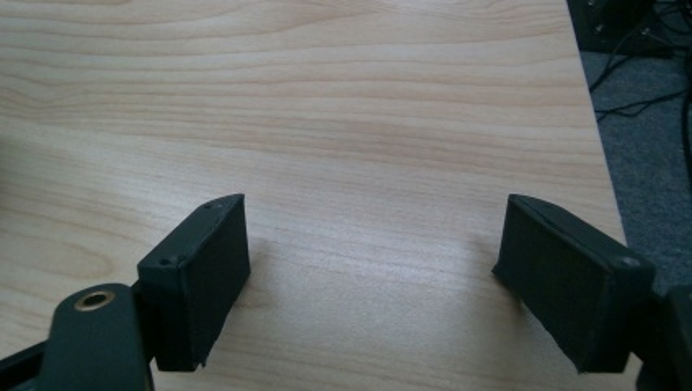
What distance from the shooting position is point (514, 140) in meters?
0.13

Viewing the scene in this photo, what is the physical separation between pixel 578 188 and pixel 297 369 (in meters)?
0.11

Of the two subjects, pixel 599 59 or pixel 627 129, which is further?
pixel 599 59

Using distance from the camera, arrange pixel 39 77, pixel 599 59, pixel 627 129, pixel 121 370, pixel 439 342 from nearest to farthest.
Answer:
pixel 121 370 → pixel 439 342 → pixel 39 77 → pixel 627 129 → pixel 599 59

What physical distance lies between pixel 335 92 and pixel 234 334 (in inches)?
3.69

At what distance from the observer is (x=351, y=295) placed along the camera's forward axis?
10.1 centimetres

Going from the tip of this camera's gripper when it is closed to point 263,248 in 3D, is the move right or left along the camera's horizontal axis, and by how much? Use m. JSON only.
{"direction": "left", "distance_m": 0.034}

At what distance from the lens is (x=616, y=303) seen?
6.1 centimetres

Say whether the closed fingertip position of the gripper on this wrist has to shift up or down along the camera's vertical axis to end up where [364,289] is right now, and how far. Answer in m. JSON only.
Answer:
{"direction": "down", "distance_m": 0.021}

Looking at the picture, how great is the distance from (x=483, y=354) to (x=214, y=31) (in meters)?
0.16

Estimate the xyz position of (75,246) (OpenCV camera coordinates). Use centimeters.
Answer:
(-8.3, 1.6, 10.8)

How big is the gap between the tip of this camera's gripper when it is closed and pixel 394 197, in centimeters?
1.0

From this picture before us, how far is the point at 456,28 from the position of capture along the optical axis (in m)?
0.16

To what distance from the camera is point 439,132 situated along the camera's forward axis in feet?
0.43

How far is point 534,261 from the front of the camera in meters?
0.08

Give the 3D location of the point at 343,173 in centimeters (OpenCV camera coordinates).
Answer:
(-0.1, -0.7, 12.1)

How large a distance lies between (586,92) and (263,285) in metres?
0.14

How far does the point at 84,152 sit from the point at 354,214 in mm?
100

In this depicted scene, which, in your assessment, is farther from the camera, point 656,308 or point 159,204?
point 159,204

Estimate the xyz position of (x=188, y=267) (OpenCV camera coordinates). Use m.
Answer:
(-0.028, 0.013, 0.062)

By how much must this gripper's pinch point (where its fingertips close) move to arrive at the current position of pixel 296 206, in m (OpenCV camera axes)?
(-0.025, -0.003, 0.003)

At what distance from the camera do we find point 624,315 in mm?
61

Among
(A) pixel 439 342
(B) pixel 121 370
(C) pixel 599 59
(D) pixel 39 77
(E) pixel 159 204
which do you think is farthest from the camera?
(C) pixel 599 59

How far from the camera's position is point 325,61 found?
148mm

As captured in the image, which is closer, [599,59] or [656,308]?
[656,308]

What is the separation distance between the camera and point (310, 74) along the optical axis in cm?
14.4

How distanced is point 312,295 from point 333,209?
0.03 m
